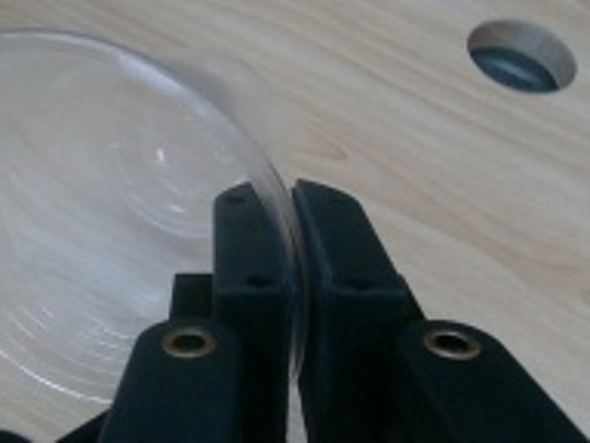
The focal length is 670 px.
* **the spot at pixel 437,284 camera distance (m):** 0.246
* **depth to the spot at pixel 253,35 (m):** 0.306
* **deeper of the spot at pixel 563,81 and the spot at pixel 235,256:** spot at pixel 563,81
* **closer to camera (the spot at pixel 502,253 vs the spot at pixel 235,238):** spot at pixel 235,238
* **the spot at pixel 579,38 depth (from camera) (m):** 0.337
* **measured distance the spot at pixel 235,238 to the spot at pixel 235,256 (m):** 0.005
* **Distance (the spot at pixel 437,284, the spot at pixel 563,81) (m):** 0.148
